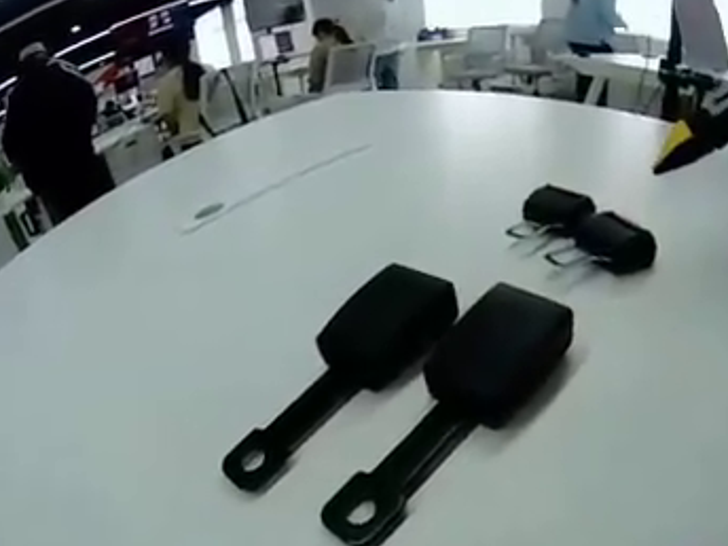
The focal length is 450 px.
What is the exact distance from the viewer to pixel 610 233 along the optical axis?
29.1cm

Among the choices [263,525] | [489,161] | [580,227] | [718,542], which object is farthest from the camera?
[489,161]

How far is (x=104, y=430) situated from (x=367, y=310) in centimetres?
19.7

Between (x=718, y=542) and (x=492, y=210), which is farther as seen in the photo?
(x=492, y=210)

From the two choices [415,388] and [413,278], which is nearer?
[415,388]

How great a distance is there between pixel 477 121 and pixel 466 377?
570 mm

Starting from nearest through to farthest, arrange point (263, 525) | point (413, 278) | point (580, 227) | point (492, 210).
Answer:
point (263, 525), point (413, 278), point (580, 227), point (492, 210)

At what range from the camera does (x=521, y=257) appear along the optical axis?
1.064 feet

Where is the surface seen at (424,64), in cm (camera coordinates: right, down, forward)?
(47.3, -193.4, 379.1)

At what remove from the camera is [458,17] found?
3907mm

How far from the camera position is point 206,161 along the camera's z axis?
0.78 m

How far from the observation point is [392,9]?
3.95m

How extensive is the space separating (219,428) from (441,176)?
356mm

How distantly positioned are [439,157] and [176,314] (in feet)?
1.16

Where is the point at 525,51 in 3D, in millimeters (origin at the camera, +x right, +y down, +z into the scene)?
(1328, -2052, 3506)

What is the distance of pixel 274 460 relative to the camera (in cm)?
20.6

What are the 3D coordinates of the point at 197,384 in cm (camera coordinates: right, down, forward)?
(-11.1, 6.8, 27.5)

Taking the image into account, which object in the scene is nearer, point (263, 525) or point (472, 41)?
point (263, 525)

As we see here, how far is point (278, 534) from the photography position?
0.18m

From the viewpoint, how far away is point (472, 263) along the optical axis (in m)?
0.33

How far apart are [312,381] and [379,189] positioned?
278 mm

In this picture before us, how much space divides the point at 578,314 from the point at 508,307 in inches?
2.62

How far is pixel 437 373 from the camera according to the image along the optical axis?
0.21 m
